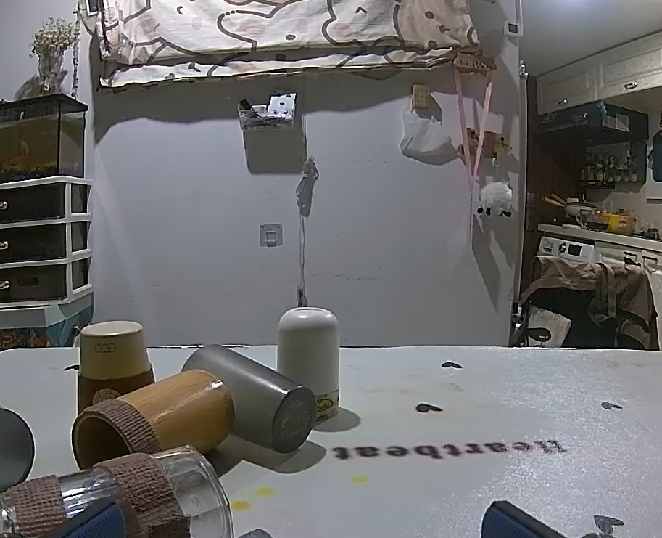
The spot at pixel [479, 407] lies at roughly 1.8 ft from the camera.
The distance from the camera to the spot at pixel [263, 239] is 4.4 ft.
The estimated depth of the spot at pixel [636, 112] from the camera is 9.2 ft.
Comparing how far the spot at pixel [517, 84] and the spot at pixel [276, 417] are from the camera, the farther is the spot at pixel [517, 84].
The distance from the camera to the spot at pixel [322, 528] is 1.1 ft.
